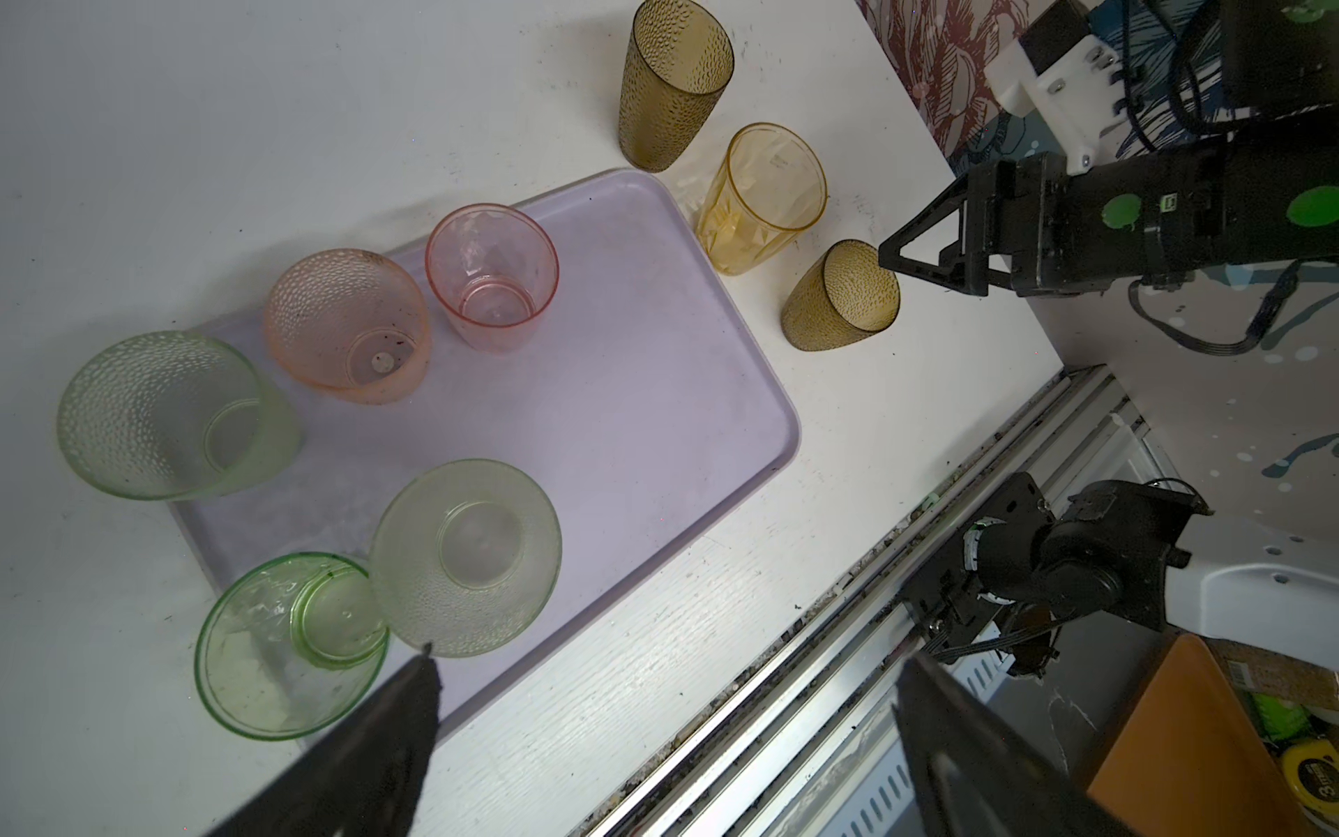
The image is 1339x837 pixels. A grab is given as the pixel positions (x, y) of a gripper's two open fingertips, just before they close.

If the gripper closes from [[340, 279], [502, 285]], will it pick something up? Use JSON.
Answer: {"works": false, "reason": "blocked"}

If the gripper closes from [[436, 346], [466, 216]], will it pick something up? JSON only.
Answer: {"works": false, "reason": "blocked"}

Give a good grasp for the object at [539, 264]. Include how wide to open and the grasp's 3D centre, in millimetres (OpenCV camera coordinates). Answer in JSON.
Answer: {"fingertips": [[418, 265], [563, 267]], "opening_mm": 88, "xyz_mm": [-112, -85, 304]}

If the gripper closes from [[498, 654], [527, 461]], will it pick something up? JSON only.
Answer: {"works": true}

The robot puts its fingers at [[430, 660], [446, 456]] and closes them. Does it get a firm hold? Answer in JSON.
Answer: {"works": true}

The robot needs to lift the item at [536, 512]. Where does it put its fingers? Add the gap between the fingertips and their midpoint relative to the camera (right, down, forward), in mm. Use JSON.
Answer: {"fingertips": [[495, 455], [506, 648]], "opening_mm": 90, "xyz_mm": [-85, 67, 241]}

